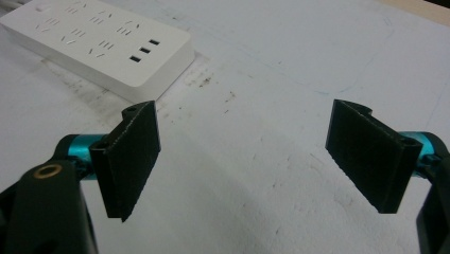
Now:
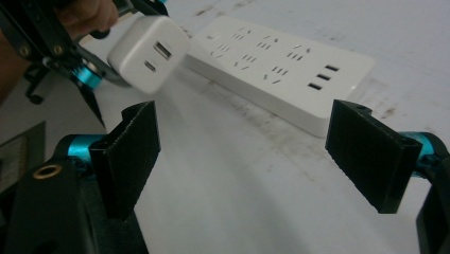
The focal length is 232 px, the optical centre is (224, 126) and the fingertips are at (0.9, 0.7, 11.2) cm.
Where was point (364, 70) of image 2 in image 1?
[180, 43]
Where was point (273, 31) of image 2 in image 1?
[109, 6]
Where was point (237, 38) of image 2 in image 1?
[70, 12]
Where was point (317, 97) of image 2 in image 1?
[135, 69]
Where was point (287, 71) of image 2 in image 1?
[113, 45]
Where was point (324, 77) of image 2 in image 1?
[145, 50]
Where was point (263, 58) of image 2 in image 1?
[93, 33]
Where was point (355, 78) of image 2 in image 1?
[171, 51]
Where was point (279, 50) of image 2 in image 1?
[111, 25]
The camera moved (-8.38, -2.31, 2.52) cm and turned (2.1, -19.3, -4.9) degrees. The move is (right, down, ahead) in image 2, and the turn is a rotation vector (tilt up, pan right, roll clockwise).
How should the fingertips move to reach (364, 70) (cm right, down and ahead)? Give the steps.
In image 1: (180, 43)
Lens distortion: small
Corrected for the turn = (180, 43) rotated by (-2.1, 19.3, 4.9) degrees = (266, 53)
Shift in x = 266 − 364 = -98 px
Pixels from centre = 266 − 224 = 42 px
Depth = (focal length × move right − pixels from centre × move ahead) / shift = (232 × (-8.38) − 42 × 2.52) / (-98) = (-1944.16 − 105.84) / (-98) = -2050 / (-98) = 20.9 cm
Right of the camera ≈ 12.8 cm
Down from the camera ≈ -5.2 cm
From the fingertips = (right, down, depth) − fingertips = (12.8, -5.2, 20.9) − (0.9, 0.7, 11.2) = (11.9, -5.9, 9.7) cm
Between the fingers? no
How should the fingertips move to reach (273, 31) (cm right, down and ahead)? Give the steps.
In image 1: (109, 6)
Lens distortion: small
Corrected for the turn = (109, 6) rotated by (-2.1, 19.3, 4.9) degrees = (205, 22)
Shift in x = 205 − 273 = -68 px
Pixels from centre = 205 − 224 = -19 px
Depth = (focal length × move right − pixels from centre × move ahead) / shift = (232 × (-8.38) − (-19) × 2.52) / (-68) = (-1944.16 − (-47.88)) / (-68) = -1896.28 / (-68) = 27.9 cm
Right of the camera ≈ 5.9 cm
Down from the camera ≈ -11.6 cm
From the fingertips = (right, down, depth) − fingertips = (5.9, -11.6, 27.9) − (0.9, 0.7, 11.2) = (5.0, -12.3, 16.7) cm
Between the fingers? no
